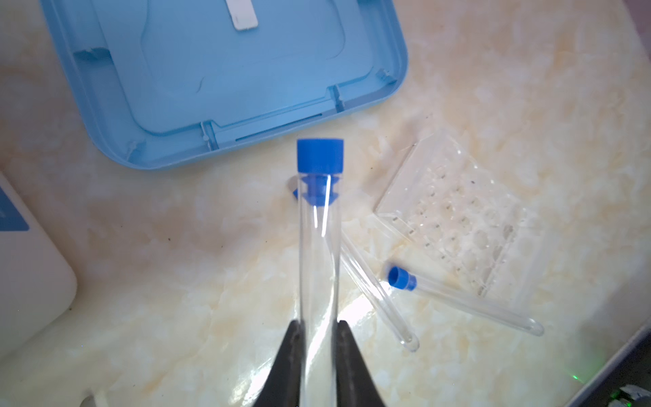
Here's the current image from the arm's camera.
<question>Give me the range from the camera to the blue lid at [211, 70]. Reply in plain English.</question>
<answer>I'd estimate 175 mm.</answer>
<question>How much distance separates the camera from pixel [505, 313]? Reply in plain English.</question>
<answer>That's 217 mm.</answer>
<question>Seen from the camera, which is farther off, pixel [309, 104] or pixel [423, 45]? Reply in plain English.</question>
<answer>Pixel [423, 45] is farther.</answer>
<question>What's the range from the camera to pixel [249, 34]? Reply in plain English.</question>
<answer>Its depth is about 181 mm.</answer>
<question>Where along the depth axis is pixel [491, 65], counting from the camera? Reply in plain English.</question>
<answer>The depth is 230 mm.</answer>
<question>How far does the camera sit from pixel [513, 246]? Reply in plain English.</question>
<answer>223 mm.</answer>
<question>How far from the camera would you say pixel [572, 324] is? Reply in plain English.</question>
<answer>230 mm.</answer>
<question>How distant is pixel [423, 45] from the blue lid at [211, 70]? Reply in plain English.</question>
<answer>The distance is about 192 mm.</answer>
